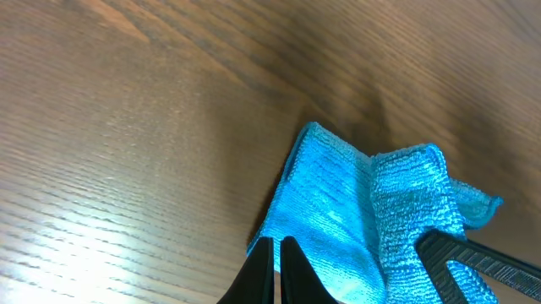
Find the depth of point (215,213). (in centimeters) 20.7 centimeters
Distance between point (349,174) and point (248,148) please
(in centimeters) 8.0 centimeters
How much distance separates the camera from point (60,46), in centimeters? 18.1 centimeters
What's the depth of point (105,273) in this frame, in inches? 7.2 inches
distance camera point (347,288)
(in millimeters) 200 millimeters
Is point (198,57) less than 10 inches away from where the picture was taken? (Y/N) Y
